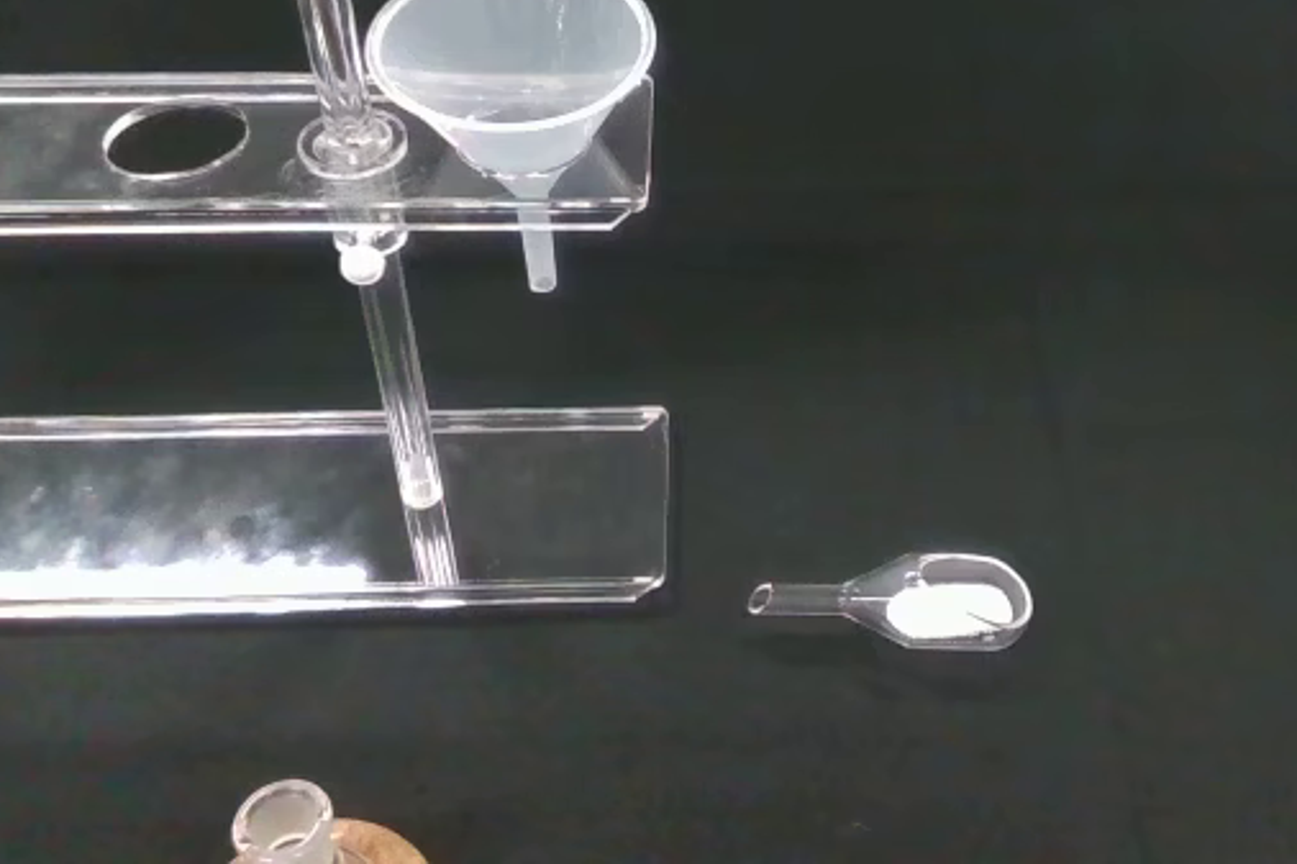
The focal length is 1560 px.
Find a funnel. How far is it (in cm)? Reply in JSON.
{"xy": [508, 55], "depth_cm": 52.8}
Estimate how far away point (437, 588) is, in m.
0.60
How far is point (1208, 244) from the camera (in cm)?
77.4
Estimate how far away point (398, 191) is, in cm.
50.1
